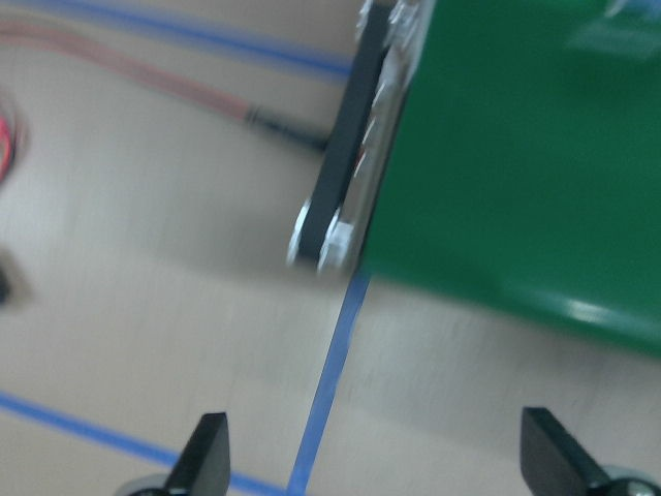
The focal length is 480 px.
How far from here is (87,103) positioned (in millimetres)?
269

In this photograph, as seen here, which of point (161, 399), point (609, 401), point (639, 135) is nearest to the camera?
point (639, 135)

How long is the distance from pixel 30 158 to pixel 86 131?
0.038 metres

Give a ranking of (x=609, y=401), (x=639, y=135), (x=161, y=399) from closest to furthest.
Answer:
(x=639, y=135) → (x=609, y=401) → (x=161, y=399)

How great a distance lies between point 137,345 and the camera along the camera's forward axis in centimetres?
27.6

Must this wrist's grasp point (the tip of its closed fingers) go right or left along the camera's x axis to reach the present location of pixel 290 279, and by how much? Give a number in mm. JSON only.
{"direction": "left", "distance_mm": 36}

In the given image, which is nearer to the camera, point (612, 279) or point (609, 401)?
point (612, 279)

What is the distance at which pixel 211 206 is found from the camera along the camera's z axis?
10.45 inches

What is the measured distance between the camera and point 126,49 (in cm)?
26.4

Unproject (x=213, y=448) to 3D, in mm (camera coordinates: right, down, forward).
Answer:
(-32, 53, 128)

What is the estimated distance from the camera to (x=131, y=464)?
0.924 ft

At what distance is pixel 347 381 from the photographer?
0.868 ft

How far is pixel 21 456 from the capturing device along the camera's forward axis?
0.949 feet

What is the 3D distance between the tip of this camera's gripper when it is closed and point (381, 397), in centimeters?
10.6

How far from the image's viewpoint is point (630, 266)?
0.173 meters

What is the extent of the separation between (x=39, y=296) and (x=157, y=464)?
0.396 feet

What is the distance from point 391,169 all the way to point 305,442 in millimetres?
169

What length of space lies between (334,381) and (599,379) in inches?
5.49

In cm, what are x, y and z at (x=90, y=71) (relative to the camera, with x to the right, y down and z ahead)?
(-13.6, -10.0, 26.7)

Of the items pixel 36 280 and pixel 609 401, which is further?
pixel 36 280

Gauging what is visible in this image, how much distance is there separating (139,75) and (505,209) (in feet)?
0.682

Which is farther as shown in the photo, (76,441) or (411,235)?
(76,441)

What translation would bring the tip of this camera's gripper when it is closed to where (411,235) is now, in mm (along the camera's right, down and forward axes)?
(17, -63, 21)

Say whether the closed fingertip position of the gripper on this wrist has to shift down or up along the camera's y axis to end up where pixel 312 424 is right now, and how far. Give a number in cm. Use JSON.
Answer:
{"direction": "down", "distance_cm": 4.0}

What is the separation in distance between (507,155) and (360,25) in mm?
88

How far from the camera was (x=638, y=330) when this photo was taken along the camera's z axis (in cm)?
17.5

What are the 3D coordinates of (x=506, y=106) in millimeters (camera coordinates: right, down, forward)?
(63, -52, 174)
